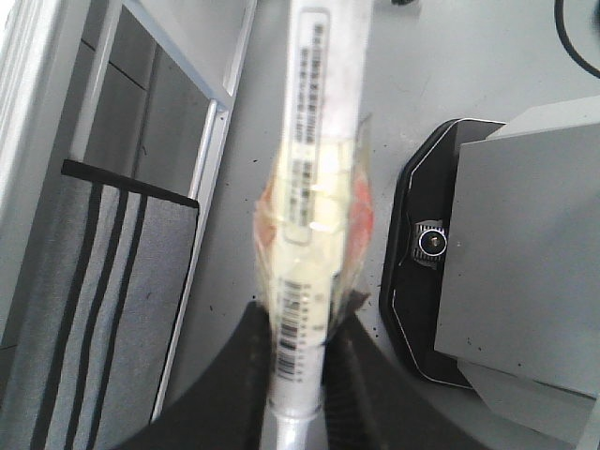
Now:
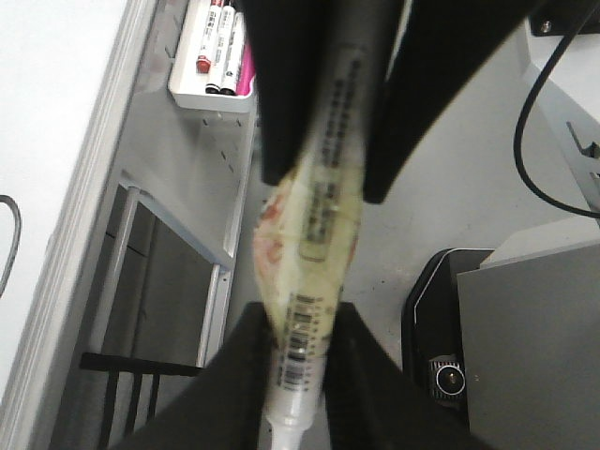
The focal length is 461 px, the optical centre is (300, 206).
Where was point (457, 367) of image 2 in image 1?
[441, 231]
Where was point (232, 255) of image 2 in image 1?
[231, 94]
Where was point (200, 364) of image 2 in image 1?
[192, 194]
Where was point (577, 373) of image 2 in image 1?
[555, 246]
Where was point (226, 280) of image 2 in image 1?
[223, 119]
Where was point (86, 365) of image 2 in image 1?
[68, 171]
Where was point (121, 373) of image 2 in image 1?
[105, 186]
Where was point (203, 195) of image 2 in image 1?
[201, 18]
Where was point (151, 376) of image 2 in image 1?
[138, 195]
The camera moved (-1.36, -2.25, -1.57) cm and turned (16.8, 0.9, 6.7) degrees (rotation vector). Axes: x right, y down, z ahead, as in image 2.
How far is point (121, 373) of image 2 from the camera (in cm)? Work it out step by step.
In image 1: (105, 186)
Lens distortion: small
With the camera's turn undone = (105, 186) rotated by (-16.8, -0.9, -6.7) degrees = (96, 349)
Shift in x = 96 - 121 = -25 px
Pixels from centre = 96 - 300 = -204 px
Depth = (focal length * move right - pixels from centre * move ahead) / shift = (461 * (-1.36) - (-204) * (-1.57)) / (-25) = (-626.96 - 320.28) / (-25) = -947.24 / (-25) = 37.9 cm
